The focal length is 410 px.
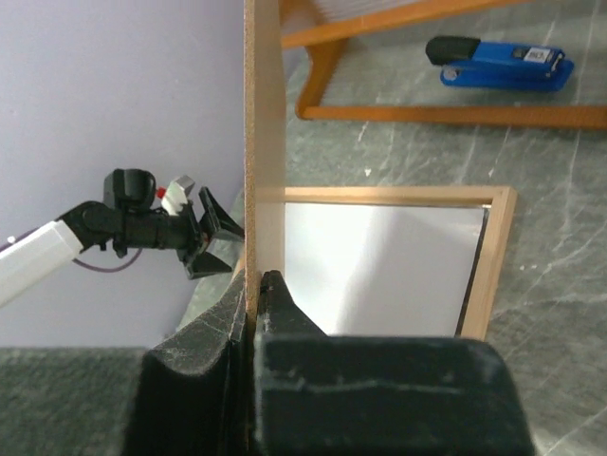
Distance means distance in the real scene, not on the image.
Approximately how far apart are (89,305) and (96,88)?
1.277 ft

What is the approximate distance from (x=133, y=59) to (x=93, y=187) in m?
0.234

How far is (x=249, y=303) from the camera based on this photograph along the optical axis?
10.3 centimetres

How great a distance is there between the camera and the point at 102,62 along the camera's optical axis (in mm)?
666

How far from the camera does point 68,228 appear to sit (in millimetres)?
521

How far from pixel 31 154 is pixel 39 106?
0.077 meters

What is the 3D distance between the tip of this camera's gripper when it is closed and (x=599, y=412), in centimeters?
34.0

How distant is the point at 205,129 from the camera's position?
0.800m

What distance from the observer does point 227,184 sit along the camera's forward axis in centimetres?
85.4

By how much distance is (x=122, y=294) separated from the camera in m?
0.777

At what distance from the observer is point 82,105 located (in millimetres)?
662

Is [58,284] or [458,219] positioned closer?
[458,219]

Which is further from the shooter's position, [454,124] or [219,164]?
[219,164]

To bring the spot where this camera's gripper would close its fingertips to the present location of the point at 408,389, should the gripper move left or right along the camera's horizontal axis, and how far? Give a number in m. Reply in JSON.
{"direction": "right", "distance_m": 0.023}

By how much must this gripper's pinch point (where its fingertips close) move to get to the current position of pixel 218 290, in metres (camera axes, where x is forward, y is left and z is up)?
(0.638, 0.150, -0.102)

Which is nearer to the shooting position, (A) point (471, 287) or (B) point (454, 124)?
(A) point (471, 287)

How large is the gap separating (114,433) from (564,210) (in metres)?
0.464

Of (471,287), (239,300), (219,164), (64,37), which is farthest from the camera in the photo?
(219,164)

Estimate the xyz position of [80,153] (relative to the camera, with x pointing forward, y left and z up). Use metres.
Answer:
(0.676, 0.382, 0.127)

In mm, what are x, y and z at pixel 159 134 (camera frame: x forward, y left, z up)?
(749, 268, 174)

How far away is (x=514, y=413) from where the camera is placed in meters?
0.031

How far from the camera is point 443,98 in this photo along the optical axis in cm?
55.6

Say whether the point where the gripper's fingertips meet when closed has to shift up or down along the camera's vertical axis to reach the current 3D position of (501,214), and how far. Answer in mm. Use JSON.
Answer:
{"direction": "up", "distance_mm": 32}

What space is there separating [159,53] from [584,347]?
0.738 metres

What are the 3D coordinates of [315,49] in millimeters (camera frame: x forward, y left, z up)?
(726, -20, 314)

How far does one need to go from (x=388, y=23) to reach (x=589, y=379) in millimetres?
416

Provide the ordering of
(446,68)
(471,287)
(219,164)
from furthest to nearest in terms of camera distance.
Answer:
(219,164) > (446,68) > (471,287)
